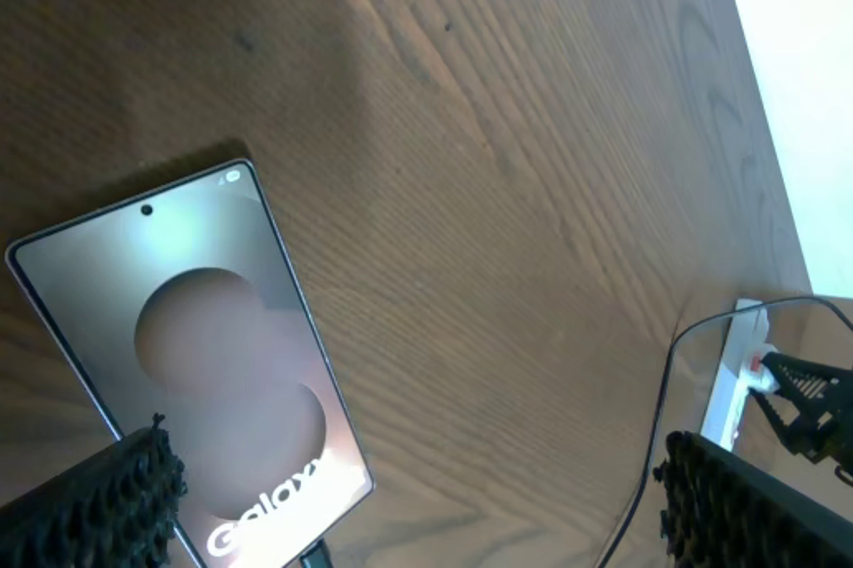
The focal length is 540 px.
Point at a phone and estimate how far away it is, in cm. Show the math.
Position in the image: (159, 281)
Edges: (106, 420), (317, 338)
Size in the image = sqrt((317 - 106)^2 + (420 - 338)^2) = 226 px
Physical size: about 7.7 cm
Distance from the camera = focal length * physical size / size in the image = 540 * 7.7 / 226 = 18.4 cm
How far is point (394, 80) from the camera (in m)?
0.24
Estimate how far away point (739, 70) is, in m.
0.57
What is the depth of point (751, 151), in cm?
63.1
